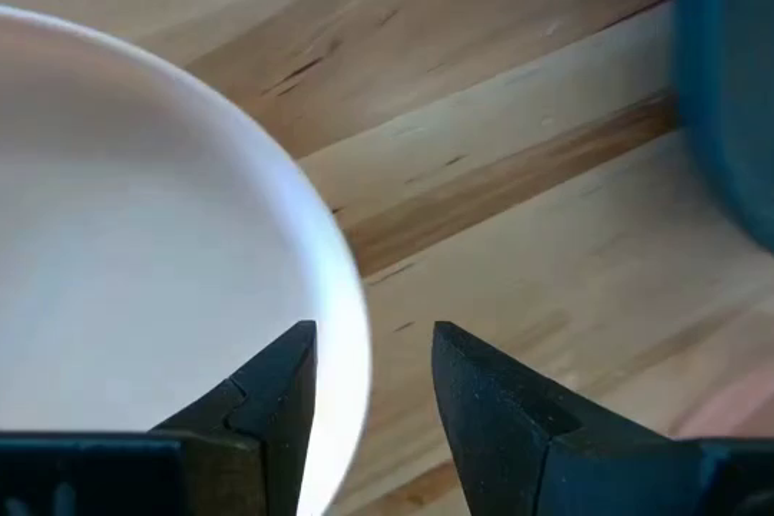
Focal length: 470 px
[INFO] the peach plate at (65, 273) L-R distance from jaws: 9 cm to the left
[INFO] jaw tips to the peach plate at (65, 273) forward along the approach axis: 2 cm
